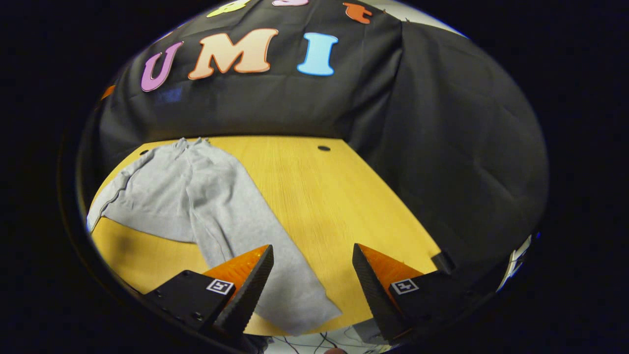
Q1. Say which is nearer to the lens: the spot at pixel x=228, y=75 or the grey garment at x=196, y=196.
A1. the grey garment at x=196, y=196

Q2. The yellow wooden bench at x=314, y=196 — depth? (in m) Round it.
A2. 0.38 metres

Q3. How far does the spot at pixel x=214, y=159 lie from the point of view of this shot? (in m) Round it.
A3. 0.40 metres

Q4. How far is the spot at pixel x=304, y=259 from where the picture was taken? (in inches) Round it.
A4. 9 inches

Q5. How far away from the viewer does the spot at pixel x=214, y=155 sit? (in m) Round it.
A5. 0.42 metres

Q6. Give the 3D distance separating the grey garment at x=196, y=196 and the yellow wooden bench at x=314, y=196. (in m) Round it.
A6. 0.27 metres

